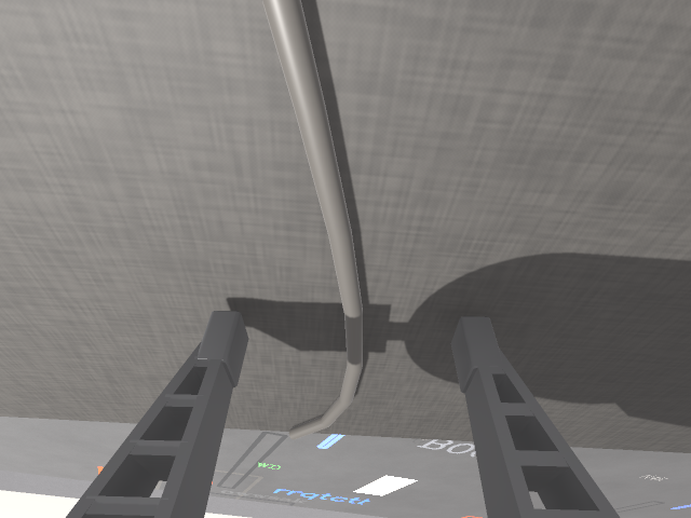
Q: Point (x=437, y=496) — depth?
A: 32.1 cm
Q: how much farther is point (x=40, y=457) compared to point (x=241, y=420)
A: 6.0 cm
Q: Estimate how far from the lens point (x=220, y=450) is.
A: 24.5 cm
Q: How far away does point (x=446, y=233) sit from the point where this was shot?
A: 10.3 cm
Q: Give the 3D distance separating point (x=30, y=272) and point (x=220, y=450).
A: 17.5 cm
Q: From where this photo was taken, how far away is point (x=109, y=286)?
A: 12.3 cm
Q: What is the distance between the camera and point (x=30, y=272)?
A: 11.9 cm
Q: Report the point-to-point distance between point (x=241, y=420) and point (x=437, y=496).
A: 21.2 cm
